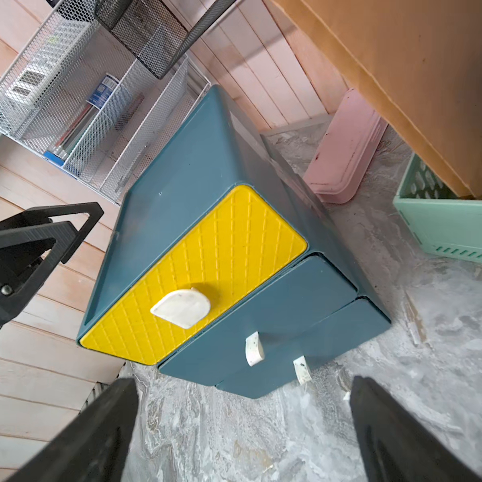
Q1. Would you need to slide right to line up with the mint-green file rack near (481, 225)?
A1. yes

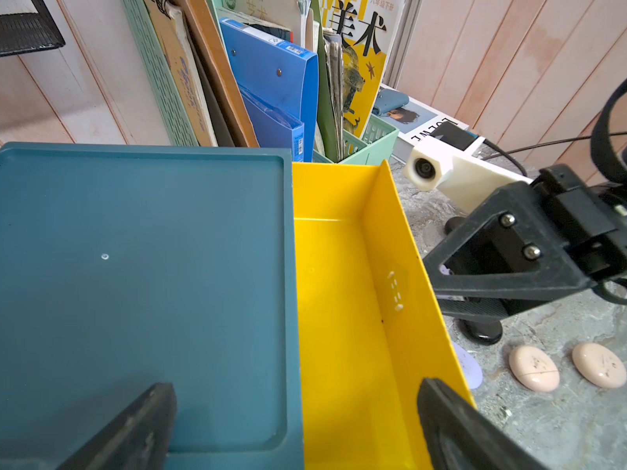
Q2. Would you need to slide right to line up with the dark teal drawer chest near (102, 260)?
A2. no

